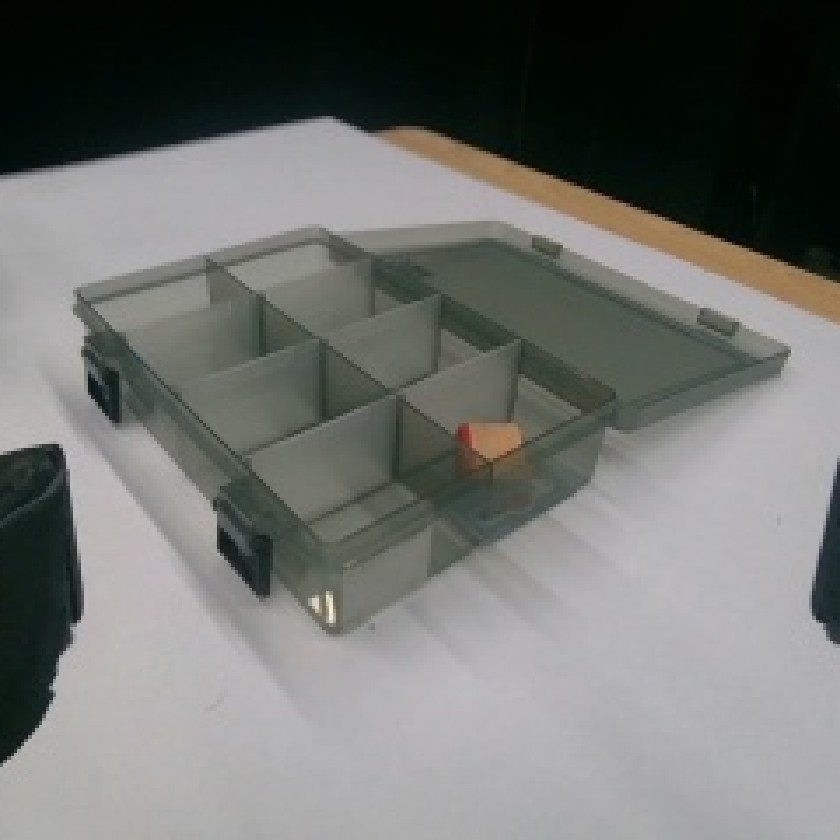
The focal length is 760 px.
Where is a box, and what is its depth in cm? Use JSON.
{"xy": [306, 355], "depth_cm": 29.9}
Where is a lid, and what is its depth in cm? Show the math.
Pixel: (663, 348)
Edges: (352, 234), (722, 393)
Size in the image = √((722 − 352)² + (393 − 234)²) = 403 px
Real size ≈ 20.7 cm
Distance from the camera = focal length × real size / size in the image = 760 × 20.7 / 403 = 39.0 cm
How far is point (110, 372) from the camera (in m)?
0.31
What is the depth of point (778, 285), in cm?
46.9
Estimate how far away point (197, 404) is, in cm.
27.8
